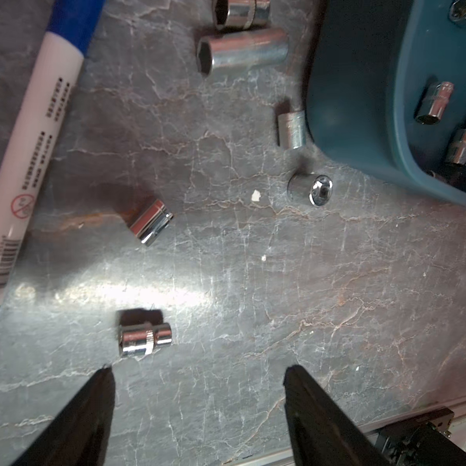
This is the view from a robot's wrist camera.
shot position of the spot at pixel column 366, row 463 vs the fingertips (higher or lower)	lower
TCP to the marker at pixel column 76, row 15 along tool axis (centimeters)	6.1
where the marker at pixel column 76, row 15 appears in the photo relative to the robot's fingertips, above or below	above
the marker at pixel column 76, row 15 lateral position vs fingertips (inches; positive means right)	-1.8
